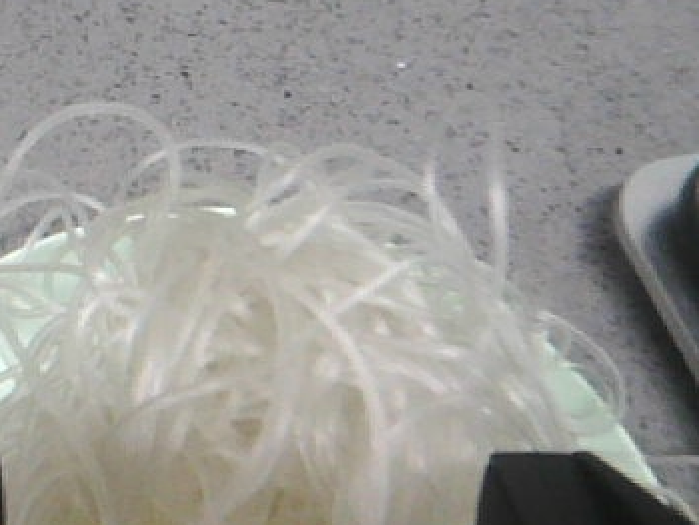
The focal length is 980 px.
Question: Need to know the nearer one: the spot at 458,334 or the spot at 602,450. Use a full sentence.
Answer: In the depth comparison of the spot at 458,334 and the spot at 602,450, the closer one is the spot at 458,334.

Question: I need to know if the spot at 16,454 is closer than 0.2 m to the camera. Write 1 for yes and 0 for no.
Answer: 1

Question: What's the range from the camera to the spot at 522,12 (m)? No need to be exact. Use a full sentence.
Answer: In camera coordinates, the spot at 522,12 has a depth of 0.31 m.

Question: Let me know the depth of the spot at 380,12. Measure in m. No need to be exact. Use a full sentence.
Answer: In this image, the depth of the spot at 380,12 is roughly 0.30 m.

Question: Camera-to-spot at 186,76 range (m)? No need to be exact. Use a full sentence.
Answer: The distance from the camera to the spot at 186,76 comes out to 0.27 m.

